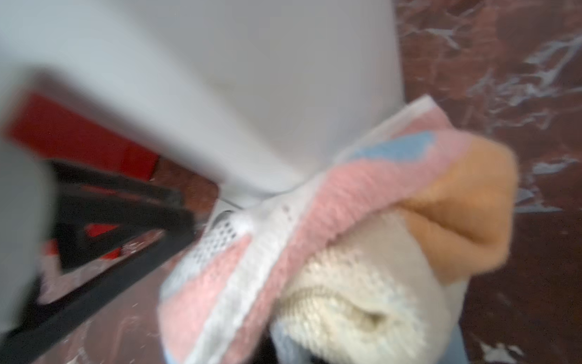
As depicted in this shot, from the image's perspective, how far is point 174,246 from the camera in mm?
117

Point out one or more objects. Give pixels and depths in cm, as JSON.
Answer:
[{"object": "cloth", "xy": [331, 253], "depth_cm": 5.9}]

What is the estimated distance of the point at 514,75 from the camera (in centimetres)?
14.1

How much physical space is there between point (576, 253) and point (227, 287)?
158 mm

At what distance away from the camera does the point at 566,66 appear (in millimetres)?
131

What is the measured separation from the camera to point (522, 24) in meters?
0.147

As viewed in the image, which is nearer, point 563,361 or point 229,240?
point 229,240

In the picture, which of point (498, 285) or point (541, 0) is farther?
point (541, 0)

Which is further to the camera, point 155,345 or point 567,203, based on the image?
point 155,345

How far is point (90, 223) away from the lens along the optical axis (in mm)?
93

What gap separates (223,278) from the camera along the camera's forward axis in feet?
0.203

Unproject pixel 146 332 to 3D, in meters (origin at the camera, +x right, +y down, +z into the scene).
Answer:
(-0.127, 0.123, 0.216)

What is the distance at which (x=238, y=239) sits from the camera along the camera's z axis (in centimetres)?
6.4

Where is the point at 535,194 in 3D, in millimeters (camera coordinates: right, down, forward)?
(129, 6, 122)

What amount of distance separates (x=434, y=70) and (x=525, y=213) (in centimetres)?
10.2

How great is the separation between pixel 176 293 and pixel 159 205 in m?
0.057

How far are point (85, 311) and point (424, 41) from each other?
24.7cm

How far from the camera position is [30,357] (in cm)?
8.5
